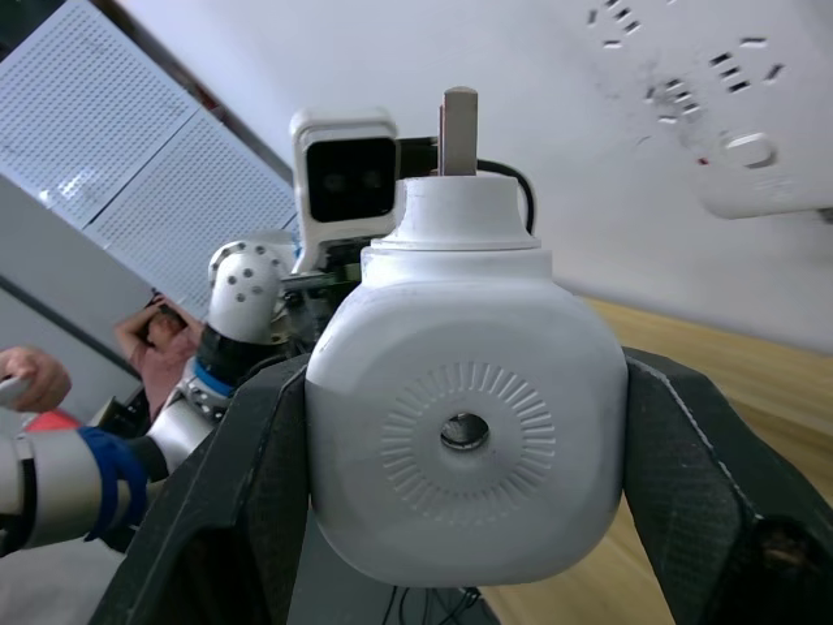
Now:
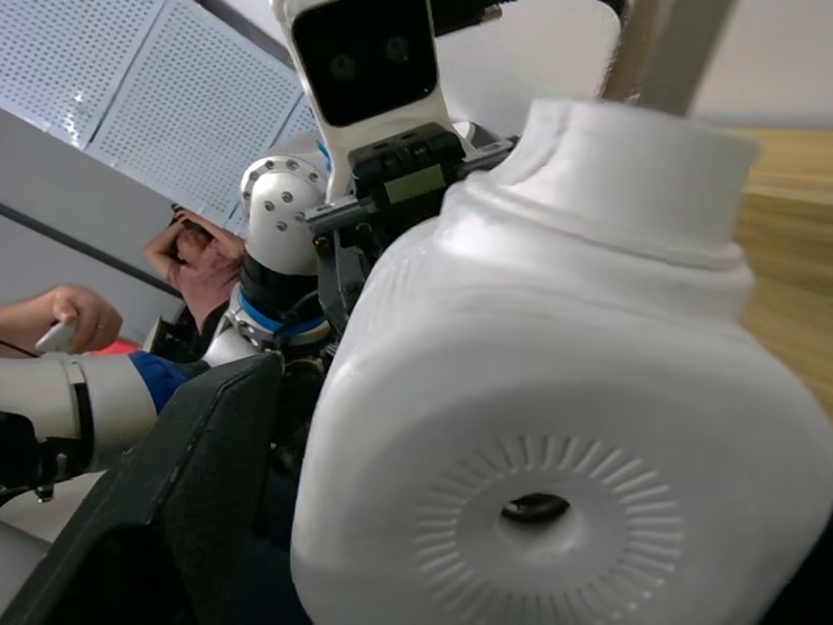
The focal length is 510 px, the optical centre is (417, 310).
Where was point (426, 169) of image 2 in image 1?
hidden
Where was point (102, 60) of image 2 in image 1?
[121, 155]
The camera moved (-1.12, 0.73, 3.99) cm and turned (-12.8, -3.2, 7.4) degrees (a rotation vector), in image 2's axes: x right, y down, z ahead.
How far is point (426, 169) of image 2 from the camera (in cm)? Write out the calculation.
Match in image 1: hidden, so can't triangulate
Depth by eye ≈ 15.9 cm
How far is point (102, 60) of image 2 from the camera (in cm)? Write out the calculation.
Match in image 1: (121, 155)
Lens distortion: small
With the camera's turn undone = (121, 155) rotated by (12.8, 3.2, -7.4) degrees = (108, 69)
Parallax in y = 69 − 60 = 9 px, too small to triangulate
Depth by eye ≈ 112.4 cm
